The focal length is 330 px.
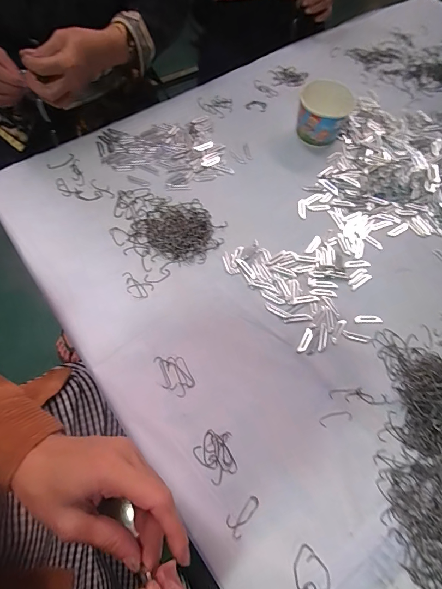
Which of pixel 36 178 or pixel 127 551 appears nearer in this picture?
pixel 127 551

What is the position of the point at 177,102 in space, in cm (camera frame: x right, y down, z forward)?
(-8.6, -38.1, 64.8)

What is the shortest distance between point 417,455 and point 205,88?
0.73m

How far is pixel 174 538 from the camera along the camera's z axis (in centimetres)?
21.6

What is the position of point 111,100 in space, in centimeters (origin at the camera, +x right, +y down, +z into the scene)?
(-21.7, -38.6, 64.6)

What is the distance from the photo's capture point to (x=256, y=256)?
1.654ft

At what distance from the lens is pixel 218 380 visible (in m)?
0.42

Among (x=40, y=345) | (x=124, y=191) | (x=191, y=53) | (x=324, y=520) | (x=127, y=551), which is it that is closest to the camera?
(x=127, y=551)

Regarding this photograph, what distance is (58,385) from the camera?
0.45 meters

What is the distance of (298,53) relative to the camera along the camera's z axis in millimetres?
746

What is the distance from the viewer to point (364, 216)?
55.0cm

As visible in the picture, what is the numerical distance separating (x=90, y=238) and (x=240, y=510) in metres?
0.42

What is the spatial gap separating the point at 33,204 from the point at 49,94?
161 mm

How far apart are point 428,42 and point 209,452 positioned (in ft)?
3.40

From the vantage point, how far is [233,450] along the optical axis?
389 mm

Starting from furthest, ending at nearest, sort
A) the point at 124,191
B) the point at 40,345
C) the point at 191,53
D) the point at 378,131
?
the point at 40,345, the point at 191,53, the point at 378,131, the point at 124,191

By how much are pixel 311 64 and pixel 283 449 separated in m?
0.79

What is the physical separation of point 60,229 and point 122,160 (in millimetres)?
170

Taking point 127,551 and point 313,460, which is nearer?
point 127,551

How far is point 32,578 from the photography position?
346 millimetres

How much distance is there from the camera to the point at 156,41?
59.9 cm

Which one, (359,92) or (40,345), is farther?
(40,345)

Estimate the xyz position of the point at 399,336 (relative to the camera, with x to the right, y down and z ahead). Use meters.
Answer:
(0.255, 0.060, 0.465)
